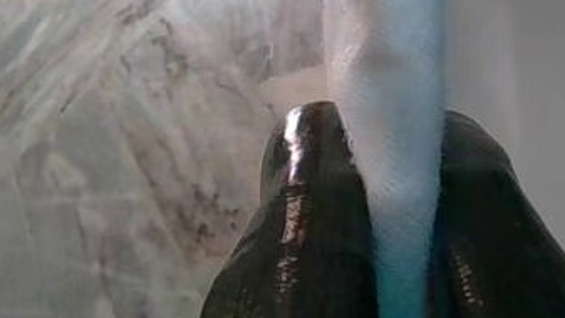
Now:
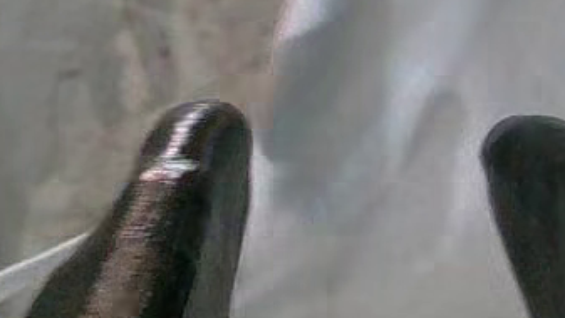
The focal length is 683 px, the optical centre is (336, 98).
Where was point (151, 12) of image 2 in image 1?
[129, 278]
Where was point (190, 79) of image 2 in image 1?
out of view
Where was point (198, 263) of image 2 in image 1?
on the gripper
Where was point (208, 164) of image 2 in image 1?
on the gripper
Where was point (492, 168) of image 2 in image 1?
on the gripper
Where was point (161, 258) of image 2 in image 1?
on the gripper
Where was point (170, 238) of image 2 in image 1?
on the gripper
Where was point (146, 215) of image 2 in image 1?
on the gripper
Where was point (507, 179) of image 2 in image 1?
on the gripper
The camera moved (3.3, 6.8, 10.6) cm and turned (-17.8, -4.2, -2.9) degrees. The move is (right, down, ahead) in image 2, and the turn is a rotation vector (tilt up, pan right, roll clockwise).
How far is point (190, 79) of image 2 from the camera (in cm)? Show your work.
Same point in image 1: out of view, so can't triangulate
Depth ~ 110.5 cm
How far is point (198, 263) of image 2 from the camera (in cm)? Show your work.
Same point in image 1: it moves with the camera, so can't triangulate
Depth ~ 6.4 cm
